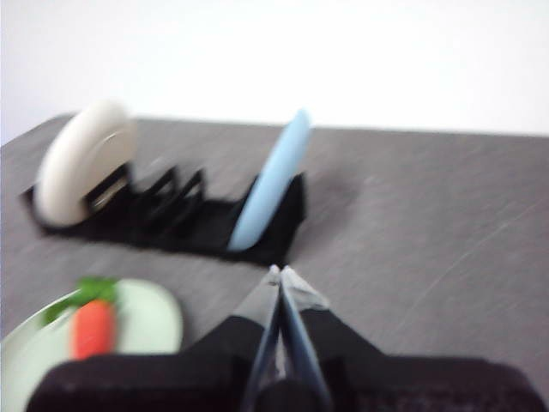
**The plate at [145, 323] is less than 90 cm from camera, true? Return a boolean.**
true

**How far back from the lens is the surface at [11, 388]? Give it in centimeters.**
40.1 cm

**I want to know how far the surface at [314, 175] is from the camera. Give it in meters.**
0.680 m

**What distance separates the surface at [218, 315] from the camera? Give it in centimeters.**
45.7 cm

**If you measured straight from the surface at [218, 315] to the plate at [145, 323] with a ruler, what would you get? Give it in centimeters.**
8.5 cm

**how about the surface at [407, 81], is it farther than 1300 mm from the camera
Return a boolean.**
false

